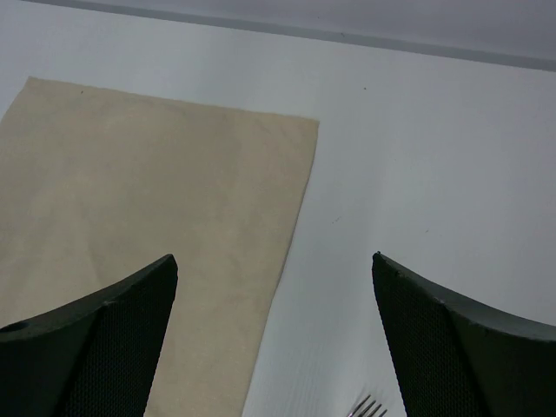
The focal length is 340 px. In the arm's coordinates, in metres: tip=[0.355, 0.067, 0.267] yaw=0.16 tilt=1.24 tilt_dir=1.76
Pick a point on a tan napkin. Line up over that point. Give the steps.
Tan napkin: at (118, 180)
Going straight down, the gripper lands at: (296, 308)
Gap right in the picture ~ -0.240 m
Gap up in the picture ~ 0.175 m
Picture right, in the arm's axes = (cos(yaw), sin(yaw)) = (cos(0.16), sin(0.16)) = (0.987, 0.159)
Picture up, in the arm's axes = (-sin(yaw), cos(yaw)) = (-0.159, 0.987)
Move = gap right * picture right + gap up * picture up = -0.240 * (0.987, 0.159) + 0.175 * (-0.159, 0.987) = (-0.265, 0.135) m
New position = tip + move = (0.355, 0.067) + (-0.265, 0.135) = (0.090, 0.202) m
Length of the move = sqrt((-0.265)**2 + 0.135**2) = 0.297 m
Lined up before the move (within 0.02 m)? 0.297 >= 0.02, so no
